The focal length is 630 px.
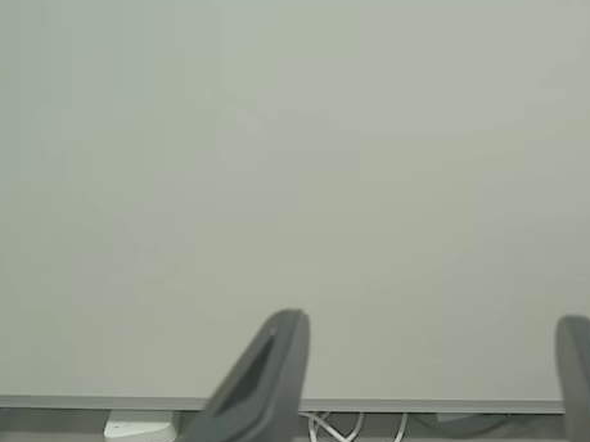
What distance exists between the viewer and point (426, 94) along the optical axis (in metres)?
0.643

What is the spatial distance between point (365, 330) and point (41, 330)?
42.7 centimetres

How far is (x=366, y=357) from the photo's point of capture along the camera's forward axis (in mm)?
773

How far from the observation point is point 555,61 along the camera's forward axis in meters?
0.597

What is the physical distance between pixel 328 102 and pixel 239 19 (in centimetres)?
11.4

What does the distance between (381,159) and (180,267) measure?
282 millimetres

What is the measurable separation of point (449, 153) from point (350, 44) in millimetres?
146

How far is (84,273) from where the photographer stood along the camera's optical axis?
32.93 inches

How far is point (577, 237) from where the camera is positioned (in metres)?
0.647

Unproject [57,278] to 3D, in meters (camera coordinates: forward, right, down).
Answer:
(0.850, -0.288, 0.074)

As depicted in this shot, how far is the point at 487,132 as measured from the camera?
638 millimetres

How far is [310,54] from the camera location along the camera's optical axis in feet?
2.181

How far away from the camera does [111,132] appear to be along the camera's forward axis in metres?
0.758

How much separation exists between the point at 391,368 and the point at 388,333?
0.166 ft

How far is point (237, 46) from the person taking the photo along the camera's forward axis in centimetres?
68.4

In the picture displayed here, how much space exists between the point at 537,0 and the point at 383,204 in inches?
10.14

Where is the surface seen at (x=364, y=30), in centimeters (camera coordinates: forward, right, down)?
(64.1, 6.9, -18.6)

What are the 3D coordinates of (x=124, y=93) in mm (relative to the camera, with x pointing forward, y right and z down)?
(736, -174, -132)
